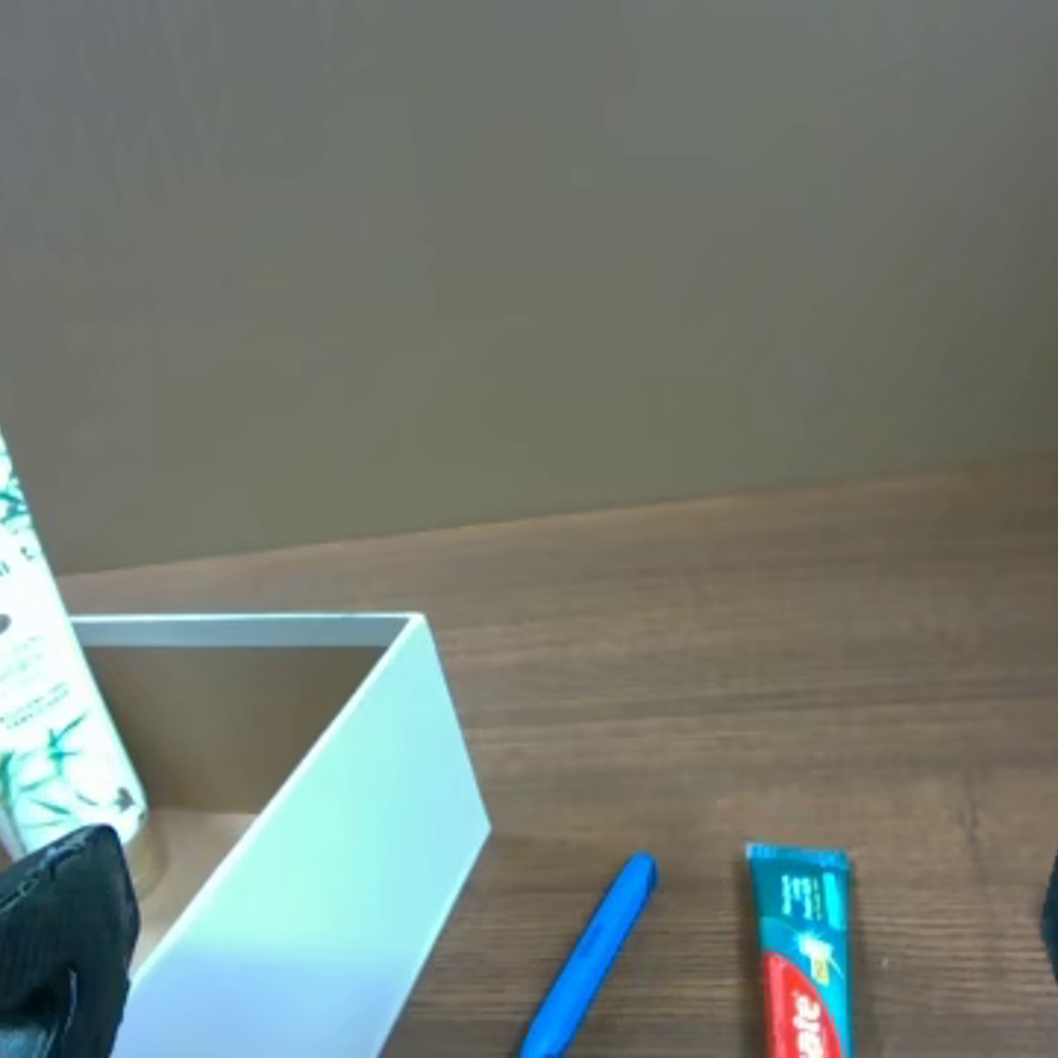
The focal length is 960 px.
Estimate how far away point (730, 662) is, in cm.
45.3
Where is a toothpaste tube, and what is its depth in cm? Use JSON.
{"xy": [803, 877], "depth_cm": 31.7}
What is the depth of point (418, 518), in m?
0.66
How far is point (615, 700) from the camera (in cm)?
44.1
